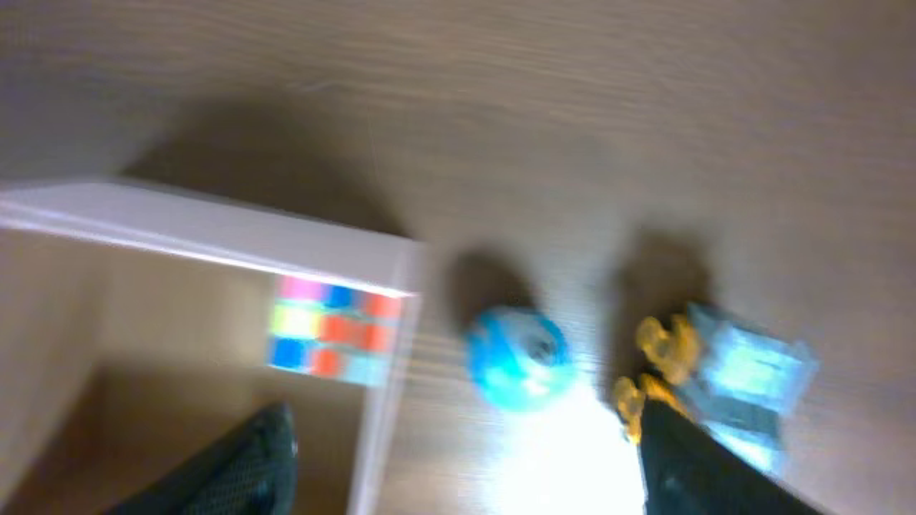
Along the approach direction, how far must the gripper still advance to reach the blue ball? 5.0 in
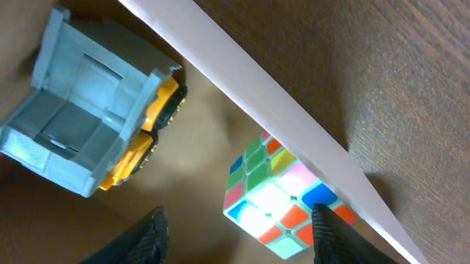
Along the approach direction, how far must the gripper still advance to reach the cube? 1.3 in
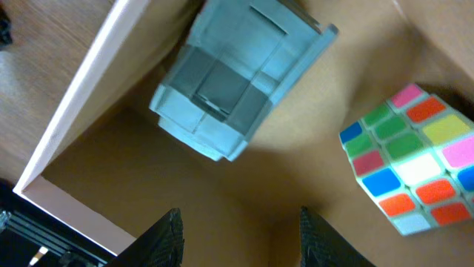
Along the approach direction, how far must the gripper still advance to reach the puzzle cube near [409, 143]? 1.6 in
